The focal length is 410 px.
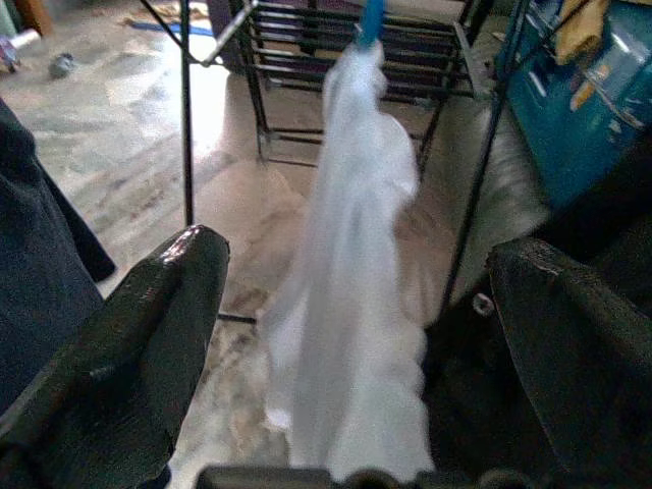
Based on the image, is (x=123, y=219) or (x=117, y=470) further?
(x=123, y=219)

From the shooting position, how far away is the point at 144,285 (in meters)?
0.069

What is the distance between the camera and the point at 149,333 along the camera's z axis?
62 mm

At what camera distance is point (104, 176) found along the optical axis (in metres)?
1.257

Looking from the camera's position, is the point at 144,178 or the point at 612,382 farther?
the point at 144,178

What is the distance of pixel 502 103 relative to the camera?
671mm

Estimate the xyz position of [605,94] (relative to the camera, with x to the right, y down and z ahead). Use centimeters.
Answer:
(34.8, -17.9, 51.4)

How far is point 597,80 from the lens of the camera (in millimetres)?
536

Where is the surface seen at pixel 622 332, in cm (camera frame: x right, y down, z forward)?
(4.5, 1.4, 6.2)

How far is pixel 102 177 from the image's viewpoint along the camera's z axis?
125.2 cm

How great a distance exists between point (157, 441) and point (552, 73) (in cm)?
75.9

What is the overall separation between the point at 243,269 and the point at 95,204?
0.497 meters

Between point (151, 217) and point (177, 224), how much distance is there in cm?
8.2

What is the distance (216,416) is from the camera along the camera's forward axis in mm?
778

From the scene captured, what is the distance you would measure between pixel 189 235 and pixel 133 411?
3.8 centimetres

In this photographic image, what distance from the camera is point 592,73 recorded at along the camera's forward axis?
55.0 cm

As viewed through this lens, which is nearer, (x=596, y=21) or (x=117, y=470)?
(x=117, y=470)

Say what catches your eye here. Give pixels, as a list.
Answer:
- white shirt (358, 255)
